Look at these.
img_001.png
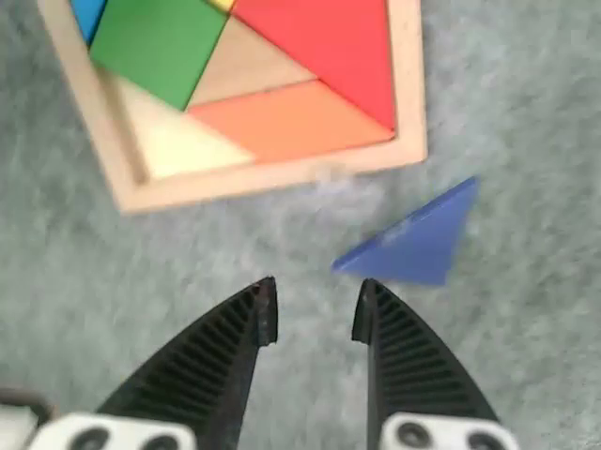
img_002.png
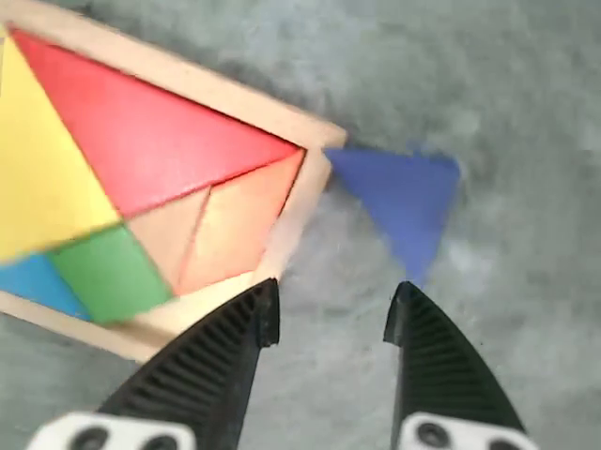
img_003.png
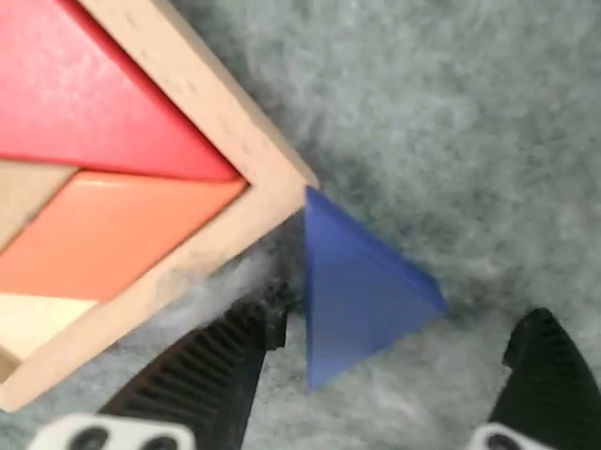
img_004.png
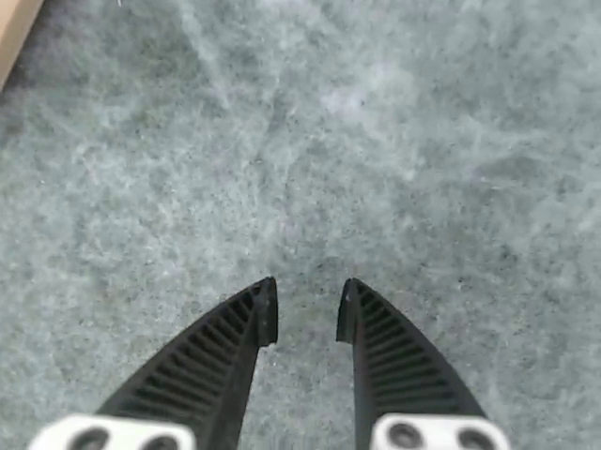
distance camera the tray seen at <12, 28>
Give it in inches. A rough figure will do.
5 in
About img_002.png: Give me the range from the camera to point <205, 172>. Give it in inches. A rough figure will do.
6 in
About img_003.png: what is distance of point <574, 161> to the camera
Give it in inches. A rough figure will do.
4 in
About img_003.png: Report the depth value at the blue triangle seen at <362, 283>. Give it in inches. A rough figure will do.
4 in
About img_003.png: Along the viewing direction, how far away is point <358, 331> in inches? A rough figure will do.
4 in
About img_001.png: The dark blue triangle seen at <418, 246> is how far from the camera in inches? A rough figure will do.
7 in
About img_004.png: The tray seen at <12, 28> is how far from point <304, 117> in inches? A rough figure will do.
3 in
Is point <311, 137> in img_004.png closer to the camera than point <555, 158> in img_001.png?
yep
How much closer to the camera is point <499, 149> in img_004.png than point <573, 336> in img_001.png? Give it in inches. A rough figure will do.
3 in
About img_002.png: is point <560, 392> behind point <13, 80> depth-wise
yep
